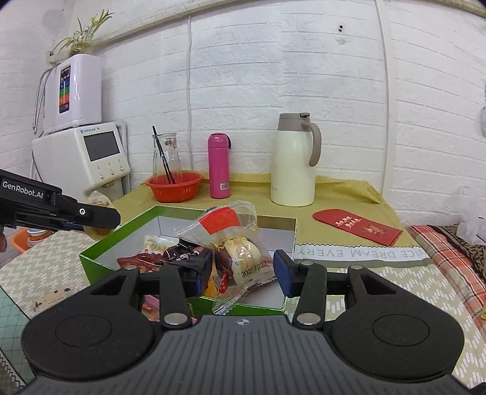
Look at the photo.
Looking at the pink bottle, would the green box at (161,220) have to come closer to the camera or go farther from it to end up there?
Farther

Look at the cream thermos jug: is the red envelope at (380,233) to its left or its right in the photo?
Right

Left or right: in which direction does the green box at (161,220) need to move to be horizontally centred, with the camera kept still?
Right

For the cream thermos jug, the stationary target, which direction must the pink bottle be moved horizontally in the image?
Right

In image coordinates, must the green box at (161,220) move up or down to reach the pink bottle?
Up

Image question: is the red envelope up or down from the pink bottle?
Down

To place the red envelope at the cream thermos jug, would a person move it down or up in the picture?
Up

